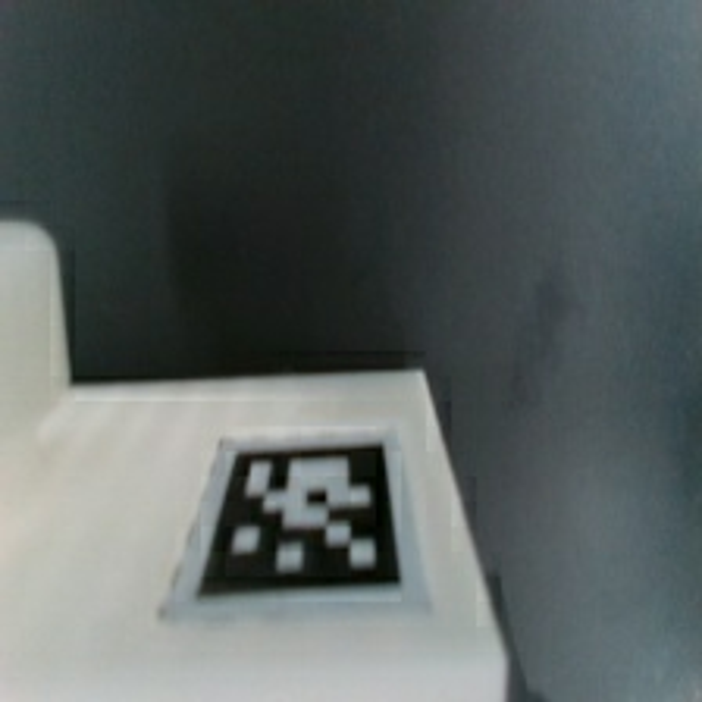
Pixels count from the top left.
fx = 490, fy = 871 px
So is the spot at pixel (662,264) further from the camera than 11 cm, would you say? no
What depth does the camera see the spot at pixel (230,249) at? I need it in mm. 80
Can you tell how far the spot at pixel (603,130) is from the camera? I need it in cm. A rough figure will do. 8
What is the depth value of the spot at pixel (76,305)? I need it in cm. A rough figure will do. 8
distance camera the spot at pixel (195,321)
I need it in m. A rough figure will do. 0.08
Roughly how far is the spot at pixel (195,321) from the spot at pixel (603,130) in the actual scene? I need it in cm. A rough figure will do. 7
